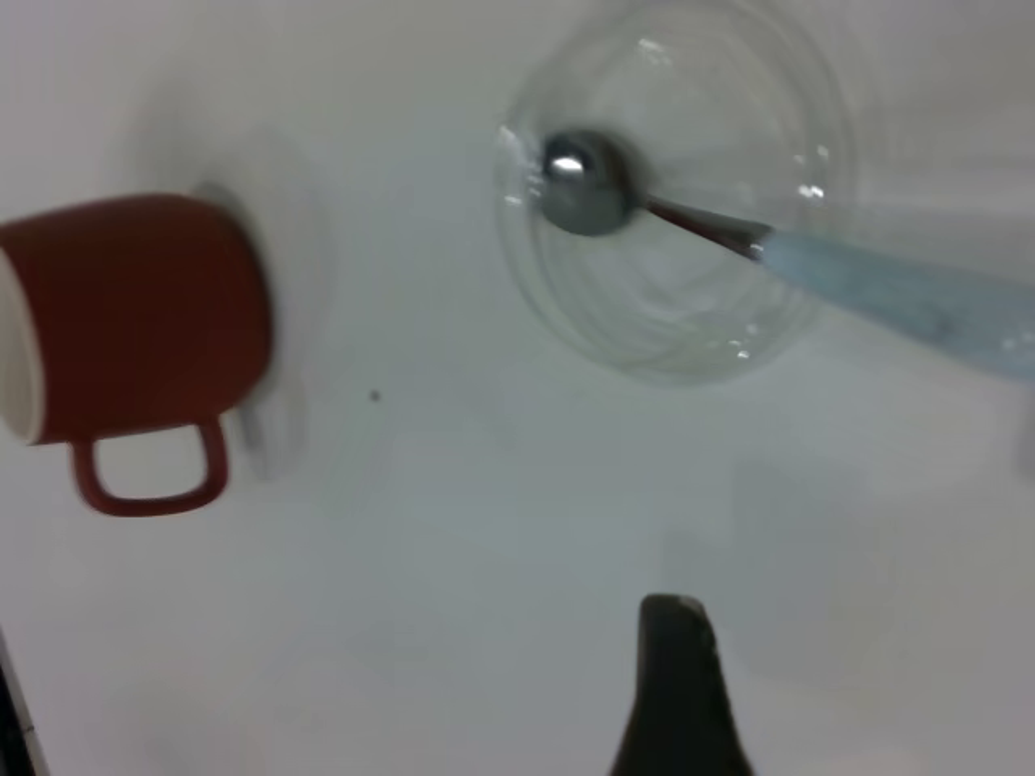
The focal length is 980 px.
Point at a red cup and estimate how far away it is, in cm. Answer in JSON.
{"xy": [138, 327], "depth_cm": 34.7}
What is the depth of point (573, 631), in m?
0.295
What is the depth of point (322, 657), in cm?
41.8
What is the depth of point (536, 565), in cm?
30.2
